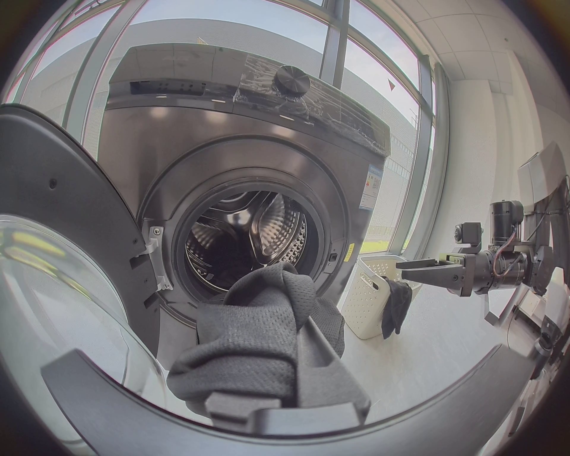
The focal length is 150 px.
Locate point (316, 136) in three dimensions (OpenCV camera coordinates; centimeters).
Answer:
(5.7, -16.2, 24.7)

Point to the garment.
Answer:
[261,338]

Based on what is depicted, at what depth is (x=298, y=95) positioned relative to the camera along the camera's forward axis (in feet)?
0.667

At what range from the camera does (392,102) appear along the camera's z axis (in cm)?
103.6

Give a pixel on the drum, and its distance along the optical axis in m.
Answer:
[247, 237], 0.578 m

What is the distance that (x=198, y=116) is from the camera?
17.2cm

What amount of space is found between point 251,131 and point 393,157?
1620mm

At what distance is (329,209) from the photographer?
327 mm

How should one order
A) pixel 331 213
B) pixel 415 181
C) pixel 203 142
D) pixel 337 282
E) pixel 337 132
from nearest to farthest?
pixel 203 142, pixel 337 132, pixel 331 213, pixel 337 282, pixel 415 181

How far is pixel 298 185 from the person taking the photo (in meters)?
0.279

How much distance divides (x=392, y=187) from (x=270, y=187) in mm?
1650

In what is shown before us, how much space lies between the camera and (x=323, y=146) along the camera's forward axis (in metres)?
0.260

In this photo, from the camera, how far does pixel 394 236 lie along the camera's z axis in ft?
5.512

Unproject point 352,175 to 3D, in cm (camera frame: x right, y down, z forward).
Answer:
(14.7, -11.4, 30.9)

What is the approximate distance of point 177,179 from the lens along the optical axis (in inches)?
7.72

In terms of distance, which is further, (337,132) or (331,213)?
(331,213)

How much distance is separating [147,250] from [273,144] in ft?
0.847

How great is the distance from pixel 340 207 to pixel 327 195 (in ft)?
0.154

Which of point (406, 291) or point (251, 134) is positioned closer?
point (251, 134)
